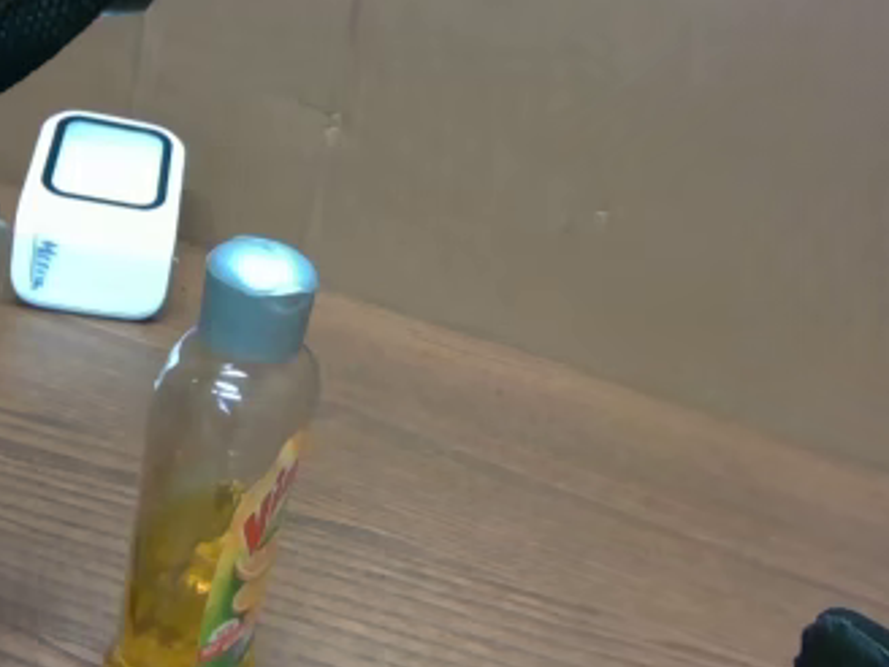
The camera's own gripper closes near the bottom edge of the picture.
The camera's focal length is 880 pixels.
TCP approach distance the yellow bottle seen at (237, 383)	141mm.
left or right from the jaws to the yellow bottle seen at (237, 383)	Left.
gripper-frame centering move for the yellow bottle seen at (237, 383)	Left 39mm, then down 43mm.
